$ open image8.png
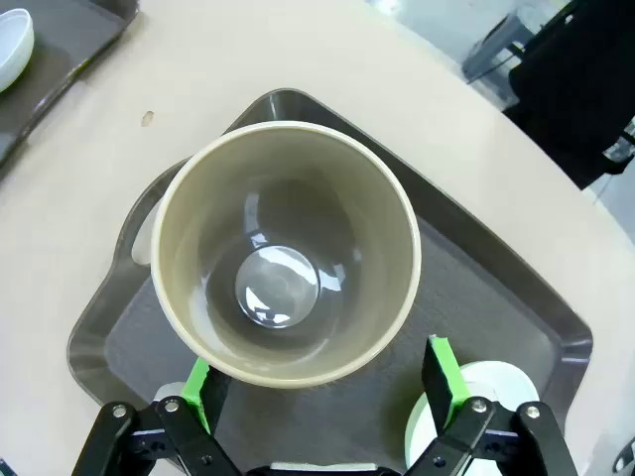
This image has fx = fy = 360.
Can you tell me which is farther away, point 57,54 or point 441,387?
point 57,54
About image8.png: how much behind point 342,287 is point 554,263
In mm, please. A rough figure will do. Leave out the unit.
141
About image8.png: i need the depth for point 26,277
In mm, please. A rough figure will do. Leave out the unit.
241
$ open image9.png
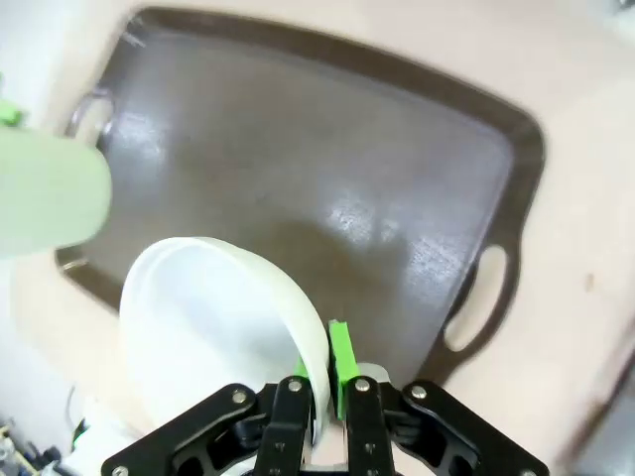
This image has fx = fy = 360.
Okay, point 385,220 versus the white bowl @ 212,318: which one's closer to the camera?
white bowl @ 212,318
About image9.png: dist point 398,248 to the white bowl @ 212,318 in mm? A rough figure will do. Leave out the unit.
152
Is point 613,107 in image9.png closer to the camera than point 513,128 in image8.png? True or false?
true
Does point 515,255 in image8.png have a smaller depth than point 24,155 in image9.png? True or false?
false
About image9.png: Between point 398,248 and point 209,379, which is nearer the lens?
point 209,379
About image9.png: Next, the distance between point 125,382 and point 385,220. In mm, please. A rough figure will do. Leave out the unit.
322
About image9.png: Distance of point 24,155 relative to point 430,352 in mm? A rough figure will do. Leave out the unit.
301
